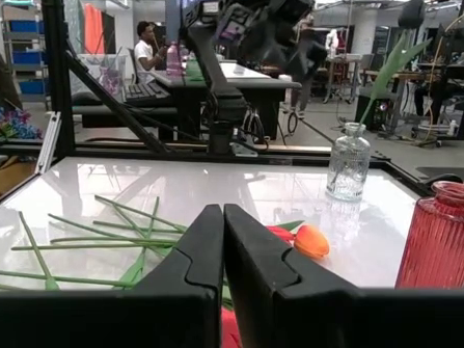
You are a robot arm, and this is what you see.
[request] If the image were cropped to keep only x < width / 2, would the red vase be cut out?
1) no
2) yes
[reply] 2
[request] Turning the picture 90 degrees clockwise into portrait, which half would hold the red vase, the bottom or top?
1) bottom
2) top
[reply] 1
